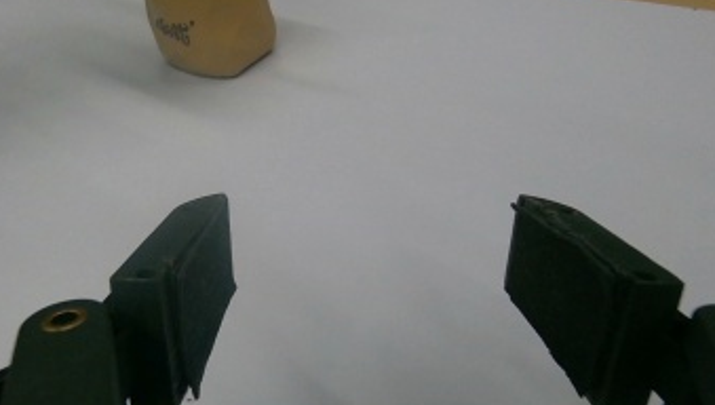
what is distance of the spot at 317,112 to the camera
(in centimetres) Round it. Format: JSON
Answer:
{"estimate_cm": 26}
Which of the two, the spot at 557,28 or the spot at 203,165, is further from the camera? Format: JSON
Answer:
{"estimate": "spot at 557,28"}
Depth reading at the spot at 287,39 (centimetres)? Round it. Format: JSON
Answer:
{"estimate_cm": 33}
depth of the spot at 344,133
(in centimetres) Round it. Format: JSON
Answer:
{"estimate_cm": 25}
Please compute the straight-line distance between the spot at 317,112 and the spot at 287,39. (in centimetres) Round it. Format: JSON
Answer:
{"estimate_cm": 10}
How much distance separates the camera from the spot at 180,140 (centimetres)? Round it. Format: JSON
Answer:
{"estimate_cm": 25}
